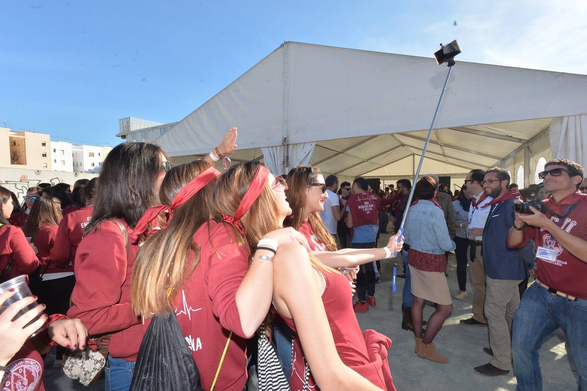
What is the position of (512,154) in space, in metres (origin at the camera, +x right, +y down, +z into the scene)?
(6.15, -1.14, 8.44)

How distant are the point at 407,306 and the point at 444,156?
8955mm

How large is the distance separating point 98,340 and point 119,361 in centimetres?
14

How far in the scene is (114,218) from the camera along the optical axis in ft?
4.74

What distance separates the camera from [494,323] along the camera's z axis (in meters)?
2.92

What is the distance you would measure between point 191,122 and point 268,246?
7965 millimetres

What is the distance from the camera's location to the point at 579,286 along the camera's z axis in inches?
79.0

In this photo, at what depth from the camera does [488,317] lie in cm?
298

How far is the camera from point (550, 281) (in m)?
2.15

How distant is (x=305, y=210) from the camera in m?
3.00

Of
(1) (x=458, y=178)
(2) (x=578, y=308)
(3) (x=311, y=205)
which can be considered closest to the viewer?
(2) (x=578, y=308)

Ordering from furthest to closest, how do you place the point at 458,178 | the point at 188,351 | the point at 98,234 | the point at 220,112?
the point at 458,178, the point at 220,112, the point at 98,234, the point at 188,351

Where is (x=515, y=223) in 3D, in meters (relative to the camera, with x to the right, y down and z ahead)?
(1.78, 0.23, 2.41)

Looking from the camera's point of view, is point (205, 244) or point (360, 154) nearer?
point (205, 244)

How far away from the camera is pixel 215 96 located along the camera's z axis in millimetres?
7793

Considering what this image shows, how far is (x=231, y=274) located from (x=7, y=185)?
18286 mm

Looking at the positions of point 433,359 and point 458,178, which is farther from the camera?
point 458,178

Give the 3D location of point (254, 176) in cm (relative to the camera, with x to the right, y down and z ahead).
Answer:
(-17, -9, 135)

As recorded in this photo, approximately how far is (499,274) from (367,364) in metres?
2.50

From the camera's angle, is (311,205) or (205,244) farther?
(311,205)

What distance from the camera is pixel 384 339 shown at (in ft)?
4.51

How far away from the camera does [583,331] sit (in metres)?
1.96

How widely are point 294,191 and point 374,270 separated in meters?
2.44
